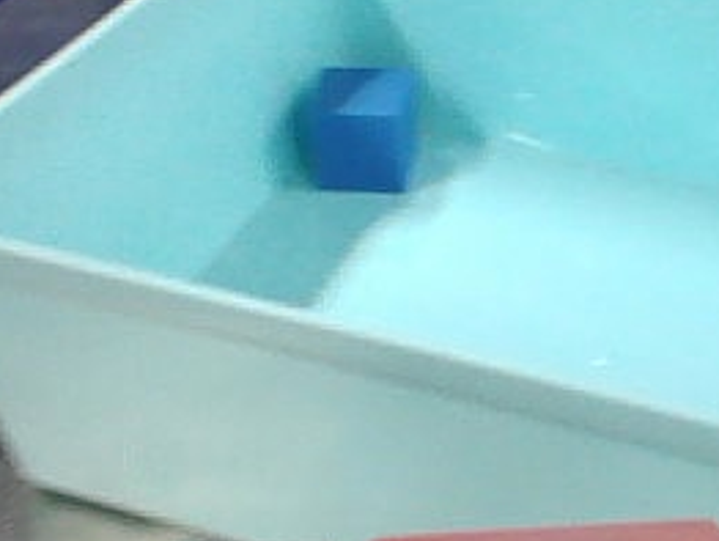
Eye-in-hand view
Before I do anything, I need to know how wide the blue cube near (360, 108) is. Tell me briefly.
Probably around 42mm.
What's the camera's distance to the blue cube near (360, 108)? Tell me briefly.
About 490mm from the camera.
